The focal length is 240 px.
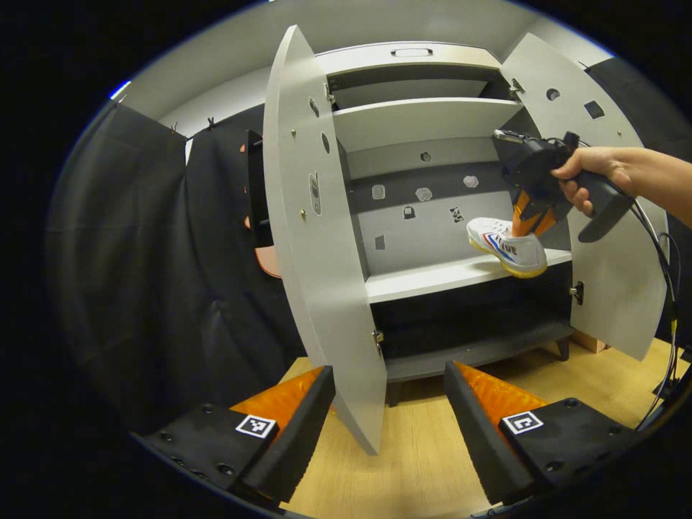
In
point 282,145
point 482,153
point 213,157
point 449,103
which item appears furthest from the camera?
point 213,157

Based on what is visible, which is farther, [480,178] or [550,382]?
[480,178]

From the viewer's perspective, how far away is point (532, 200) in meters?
0.237

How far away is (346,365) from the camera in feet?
0.728

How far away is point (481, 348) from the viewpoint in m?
0.402

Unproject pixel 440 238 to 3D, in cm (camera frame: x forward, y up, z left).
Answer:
(61.1, 6.8, -26.5)

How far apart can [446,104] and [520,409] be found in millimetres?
591

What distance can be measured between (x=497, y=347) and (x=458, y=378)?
1.298 feet

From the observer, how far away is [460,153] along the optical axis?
1.780 feet

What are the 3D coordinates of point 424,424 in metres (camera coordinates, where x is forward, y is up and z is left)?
(0.332, -0.381, -0.139)

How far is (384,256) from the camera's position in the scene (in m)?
0.649

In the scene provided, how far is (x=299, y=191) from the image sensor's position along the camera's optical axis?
20.4 centimetres

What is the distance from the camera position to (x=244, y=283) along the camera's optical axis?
918mm

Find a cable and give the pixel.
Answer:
[670,282]

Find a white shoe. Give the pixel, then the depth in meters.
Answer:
(508, 249), 0.327 meters

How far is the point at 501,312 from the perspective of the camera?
53.5 cm

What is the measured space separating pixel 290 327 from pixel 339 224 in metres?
0.755

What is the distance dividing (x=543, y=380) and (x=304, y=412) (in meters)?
0.560

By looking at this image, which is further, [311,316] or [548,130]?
[548,130]
